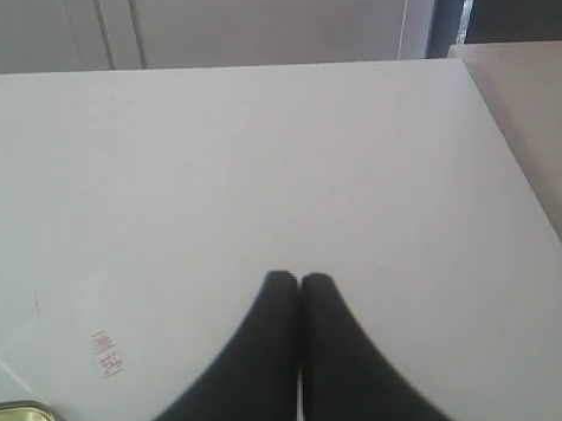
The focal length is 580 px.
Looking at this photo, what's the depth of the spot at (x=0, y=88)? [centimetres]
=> 72.1 cm
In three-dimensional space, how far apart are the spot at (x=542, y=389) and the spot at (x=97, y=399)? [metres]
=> 0.319 m
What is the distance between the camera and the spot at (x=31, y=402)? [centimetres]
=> 43.4 cm
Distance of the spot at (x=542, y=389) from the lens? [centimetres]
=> 43.4 cm
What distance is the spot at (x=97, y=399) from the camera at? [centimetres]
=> 43.7 cm
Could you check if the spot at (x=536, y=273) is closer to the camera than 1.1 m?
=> yep
